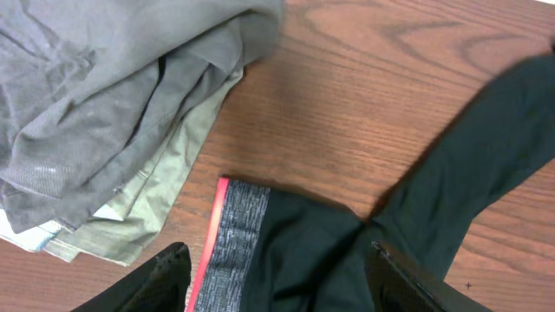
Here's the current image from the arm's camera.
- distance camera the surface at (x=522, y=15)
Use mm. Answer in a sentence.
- In this image, the depth of the surface at (x=522, y=15) is roughly 365 mm.
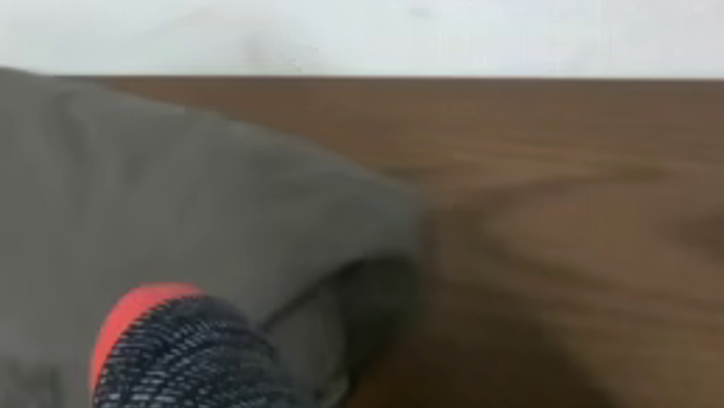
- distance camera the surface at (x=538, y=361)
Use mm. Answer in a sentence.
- In this image, the depth of the surface at (x=538, y=361) is roughly 411 mm.
